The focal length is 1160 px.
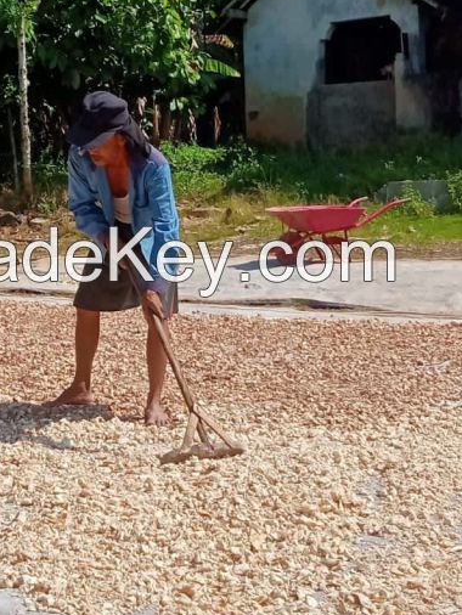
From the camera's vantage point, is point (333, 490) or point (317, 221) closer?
point (333, 490)

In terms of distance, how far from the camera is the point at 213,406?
5333 millimetres

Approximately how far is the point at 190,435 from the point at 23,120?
9374mm

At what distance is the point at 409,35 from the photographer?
53.8 ft

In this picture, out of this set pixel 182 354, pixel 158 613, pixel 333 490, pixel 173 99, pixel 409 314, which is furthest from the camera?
pixel 173 99

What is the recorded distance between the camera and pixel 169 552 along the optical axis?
3.46 metres

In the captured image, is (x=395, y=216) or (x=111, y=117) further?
(x=395, y=216)

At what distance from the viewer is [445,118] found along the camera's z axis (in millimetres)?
16426

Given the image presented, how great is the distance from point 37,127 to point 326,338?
941 cm

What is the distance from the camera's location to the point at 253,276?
9641 millimetres

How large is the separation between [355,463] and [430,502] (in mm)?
492

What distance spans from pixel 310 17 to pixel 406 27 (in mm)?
1560

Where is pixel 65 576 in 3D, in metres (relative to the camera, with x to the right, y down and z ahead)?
(-0.47, 0.76, 3.30)

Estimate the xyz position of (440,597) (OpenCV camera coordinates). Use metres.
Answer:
(0.55, 0.76, 3.12)

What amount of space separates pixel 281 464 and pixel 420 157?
10429 millimetres

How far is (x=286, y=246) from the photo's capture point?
32.9ft

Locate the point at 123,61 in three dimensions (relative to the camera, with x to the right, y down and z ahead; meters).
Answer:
(-1.31, -3.01, 14.06)

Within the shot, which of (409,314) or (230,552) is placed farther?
(409,314)

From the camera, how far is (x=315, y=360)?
645cm

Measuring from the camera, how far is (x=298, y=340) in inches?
278

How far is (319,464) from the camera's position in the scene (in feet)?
14.0

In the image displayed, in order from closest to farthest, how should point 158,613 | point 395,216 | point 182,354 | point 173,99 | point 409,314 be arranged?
point 158,613
point 182,354
point 409,314
point 395,216
point 173,99

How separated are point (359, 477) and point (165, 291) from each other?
122 centimetres
